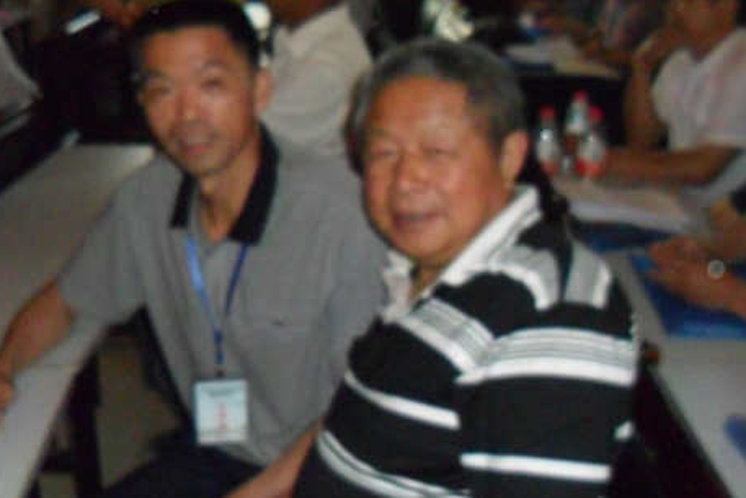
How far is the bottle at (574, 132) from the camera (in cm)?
246.7
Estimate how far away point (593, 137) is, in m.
2.385
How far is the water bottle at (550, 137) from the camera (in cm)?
241.8
